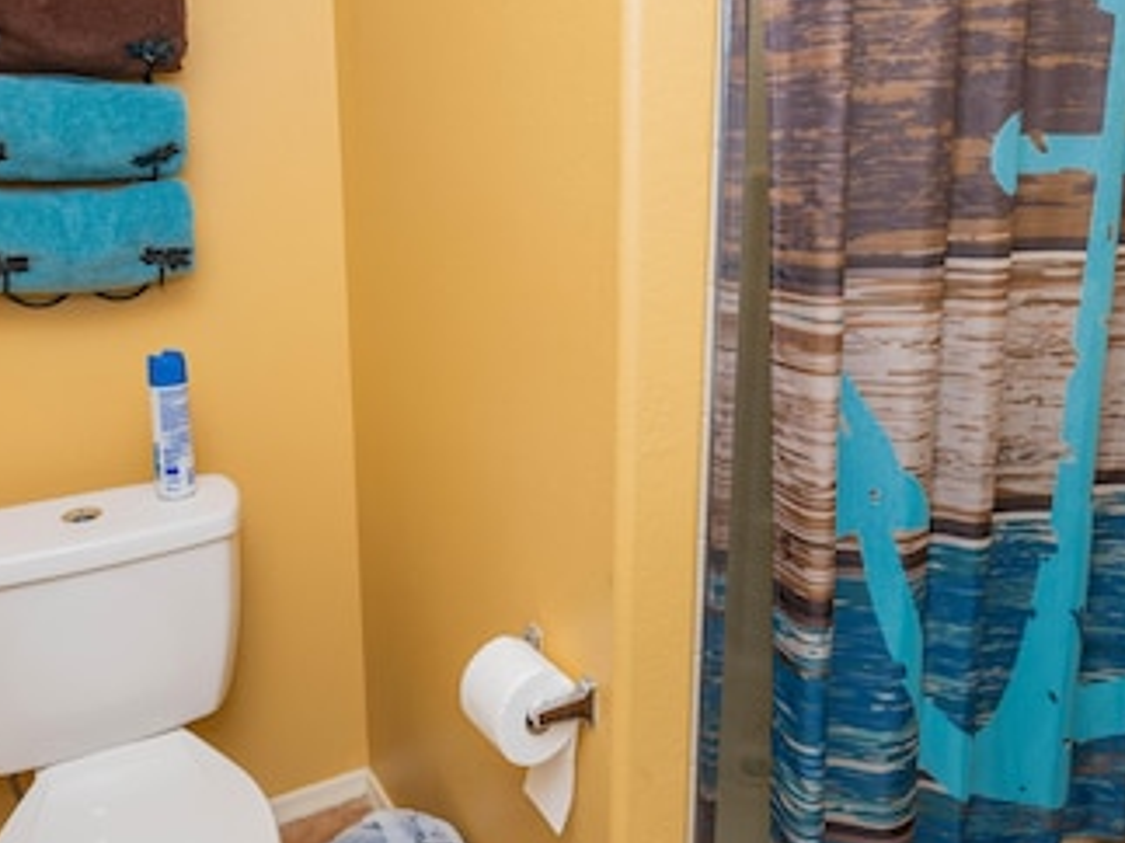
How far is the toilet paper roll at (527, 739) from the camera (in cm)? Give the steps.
Endpoints: (467, 661), (573, 802)
Physical size: about 21.3 cm
Size in pixels = sqrt((573 - 467)^2 + (802 - 661)^2) = 176 px
Focal length: about 920 px
Distance = focal length * physical size / size in pixels = 920 * 21.3 / 176 = 111.3 cm
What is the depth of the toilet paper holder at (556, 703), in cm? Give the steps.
Endpoints: (536, 623), (536, 734)
Physical size: about 13.0 cm
Size in pixels = 734 - 623 = 111 px
Distance = focal length * physical size / size in pixels = 920 * 13.0 / 111 = 107.7 cm
